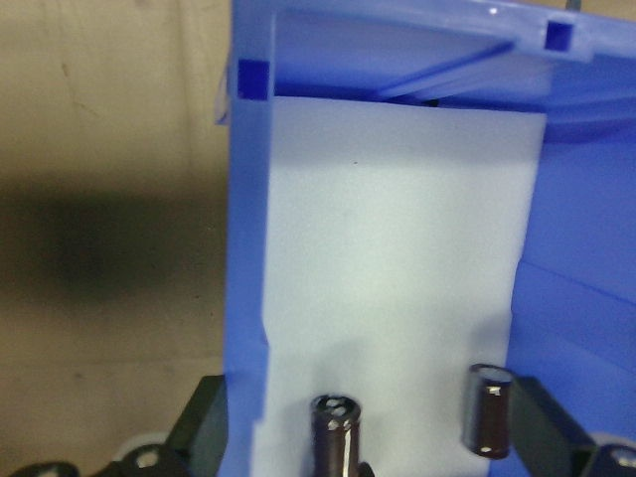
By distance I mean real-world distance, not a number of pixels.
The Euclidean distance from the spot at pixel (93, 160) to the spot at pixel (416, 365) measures 0.23 m.
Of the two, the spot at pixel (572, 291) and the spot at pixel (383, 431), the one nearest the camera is the spot at pixel (572, 291).
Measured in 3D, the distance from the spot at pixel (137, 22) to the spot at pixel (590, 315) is 0.29 m.
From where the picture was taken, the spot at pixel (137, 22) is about 0.26 m away.
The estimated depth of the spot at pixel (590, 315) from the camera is 0.23 m.
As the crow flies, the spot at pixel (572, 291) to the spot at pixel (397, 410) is 0.13 m.
